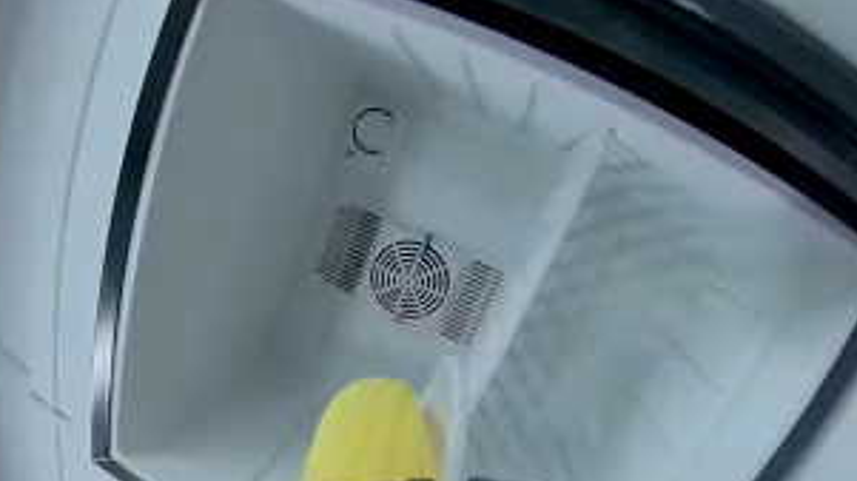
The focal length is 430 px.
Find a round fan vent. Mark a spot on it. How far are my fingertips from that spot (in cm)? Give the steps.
Where the fingertips would meet: at (421, 469), depth ≈ 10.7 cm
Round fan vent: at (411, 283), depth ≈ 43.0 cm
Forward = object depth - fingertip depth = 43.0 - 10.7 = 32.3 cm
Right of the fingertips ≈ -3.0 cm
Down from the fingertips ≈ -3.7 cm
Distance = √(forward² + right² + down²) = √(32.3² + (-3.0)² + (-3.7)²) = 32.6 cm
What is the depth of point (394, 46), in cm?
25.5
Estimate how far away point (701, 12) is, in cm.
13.4
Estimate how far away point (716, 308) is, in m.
0.331
